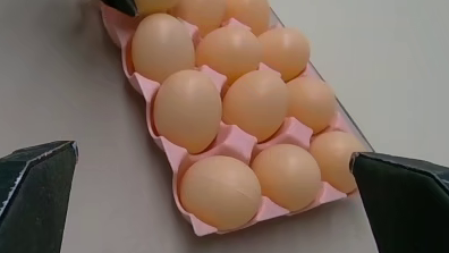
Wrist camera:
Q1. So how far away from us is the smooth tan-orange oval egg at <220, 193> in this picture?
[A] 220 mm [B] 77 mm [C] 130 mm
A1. [A] 220 mm

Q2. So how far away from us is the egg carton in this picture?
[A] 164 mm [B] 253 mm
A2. [B] 253 mm

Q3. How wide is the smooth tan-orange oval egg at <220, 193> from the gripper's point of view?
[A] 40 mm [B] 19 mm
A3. [A] 40 mm

